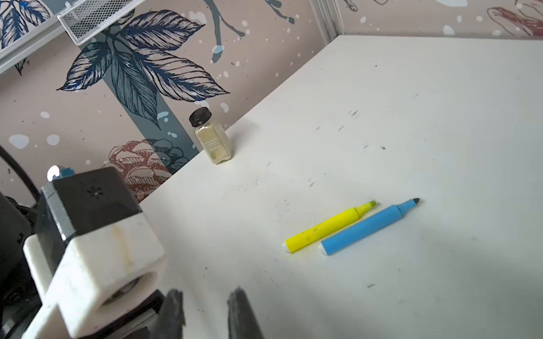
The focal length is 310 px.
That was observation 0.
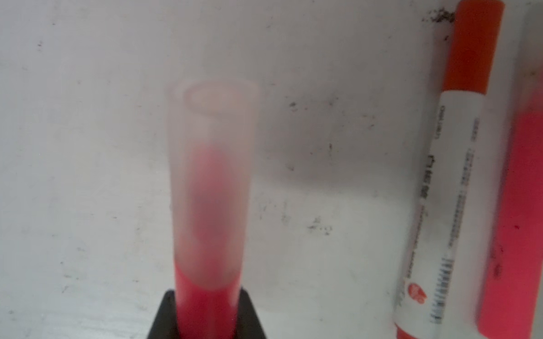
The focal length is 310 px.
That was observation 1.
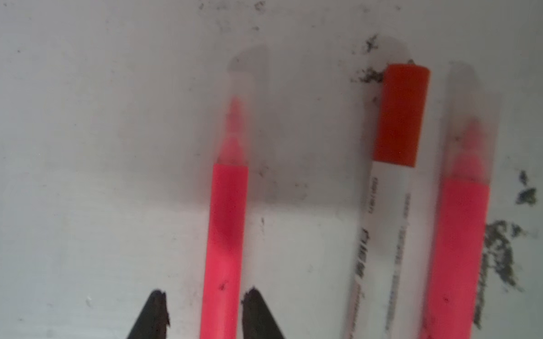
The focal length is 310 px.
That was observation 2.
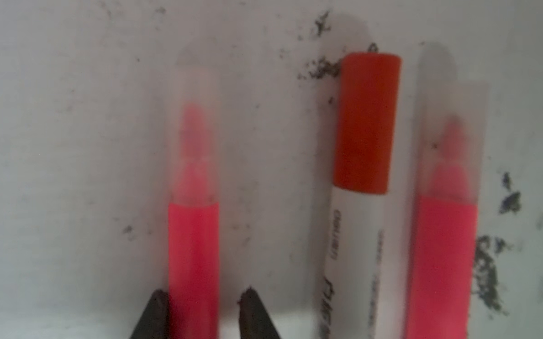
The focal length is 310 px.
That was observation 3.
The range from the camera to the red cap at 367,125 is 9.7 centimeters.
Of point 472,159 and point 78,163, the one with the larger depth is point 472,159.
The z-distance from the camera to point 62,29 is 7.4 centimeters.
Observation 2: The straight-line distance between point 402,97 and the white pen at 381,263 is 6.2 centimeters.
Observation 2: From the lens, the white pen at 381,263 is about 13.9 centimeters away.
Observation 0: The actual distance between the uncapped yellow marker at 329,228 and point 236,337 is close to 34.8 centimeters.
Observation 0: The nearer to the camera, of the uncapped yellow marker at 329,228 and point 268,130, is the uncapped yellow marker at 329,228.
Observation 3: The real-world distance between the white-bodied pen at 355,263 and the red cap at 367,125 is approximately 3.8 centimeters.
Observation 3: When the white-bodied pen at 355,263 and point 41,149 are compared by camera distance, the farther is the white-bodied pen at 355,263.
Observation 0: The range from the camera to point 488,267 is 33.8 centimeters.
